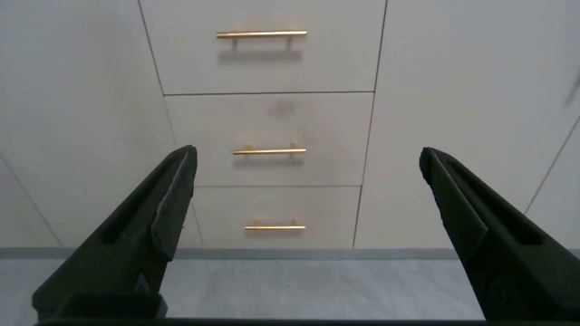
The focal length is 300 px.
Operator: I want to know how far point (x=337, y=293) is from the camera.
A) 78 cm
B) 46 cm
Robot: A) 78 cm
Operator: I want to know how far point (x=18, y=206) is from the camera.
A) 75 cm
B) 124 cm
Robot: A) 75 cm
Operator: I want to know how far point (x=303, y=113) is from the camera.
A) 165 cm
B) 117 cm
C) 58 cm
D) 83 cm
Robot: C) 58 cm
